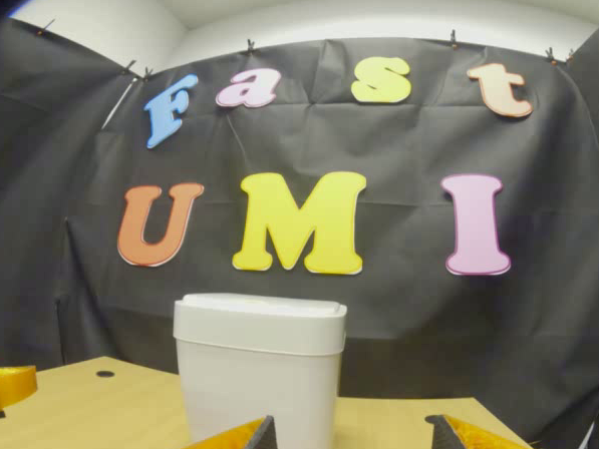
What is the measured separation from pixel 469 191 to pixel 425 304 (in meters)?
0.343

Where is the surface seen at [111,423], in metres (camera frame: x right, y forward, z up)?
(-0.401, 0.432, -0.398)

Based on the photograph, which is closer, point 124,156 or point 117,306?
point 117,306

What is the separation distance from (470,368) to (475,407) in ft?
0.384

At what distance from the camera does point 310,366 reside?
298 mm

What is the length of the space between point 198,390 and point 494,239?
0.710 metres

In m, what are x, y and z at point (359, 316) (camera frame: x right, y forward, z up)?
(0.142, 0.732, -0.249)

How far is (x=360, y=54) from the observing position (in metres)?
1.014

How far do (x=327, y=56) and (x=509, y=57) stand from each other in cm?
65.0

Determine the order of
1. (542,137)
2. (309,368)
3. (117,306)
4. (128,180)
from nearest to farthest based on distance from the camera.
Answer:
(309,368) < (542,137) < (117,306) < (128,180)

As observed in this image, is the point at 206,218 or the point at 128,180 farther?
the point at 128,180

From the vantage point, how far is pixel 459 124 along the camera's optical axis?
81.0 cm

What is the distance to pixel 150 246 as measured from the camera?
0.930m

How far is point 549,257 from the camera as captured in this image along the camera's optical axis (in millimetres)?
620

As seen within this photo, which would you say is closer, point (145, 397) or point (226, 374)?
point (226, 374)

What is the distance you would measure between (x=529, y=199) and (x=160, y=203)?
1072mm

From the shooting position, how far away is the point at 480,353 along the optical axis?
631 mm

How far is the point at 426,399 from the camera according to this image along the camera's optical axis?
643 mm

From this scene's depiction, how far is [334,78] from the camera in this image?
3.270ft

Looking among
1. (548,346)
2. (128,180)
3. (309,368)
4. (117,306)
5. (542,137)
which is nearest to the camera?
(309,368)

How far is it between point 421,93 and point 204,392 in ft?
3.363

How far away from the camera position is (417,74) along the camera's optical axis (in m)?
0.920

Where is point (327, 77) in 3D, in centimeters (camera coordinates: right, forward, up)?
(6.8, 100.6, 58.3)
